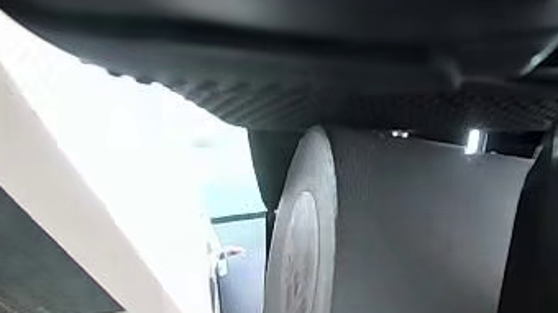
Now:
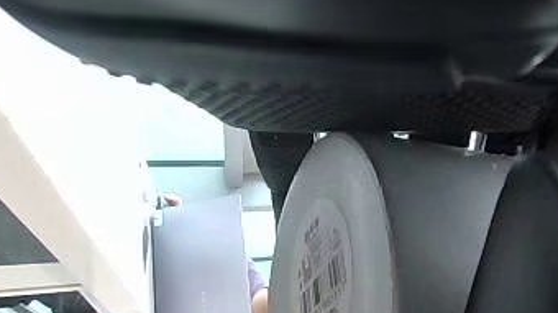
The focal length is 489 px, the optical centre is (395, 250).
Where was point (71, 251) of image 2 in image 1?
[137, 298]
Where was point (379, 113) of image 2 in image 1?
on the gripper
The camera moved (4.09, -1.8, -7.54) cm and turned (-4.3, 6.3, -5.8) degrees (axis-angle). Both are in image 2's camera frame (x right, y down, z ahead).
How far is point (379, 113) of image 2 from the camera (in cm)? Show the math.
Same point in image 1: it moves with the camera, so can't triangulate
Depth ≈ 7.2 cm
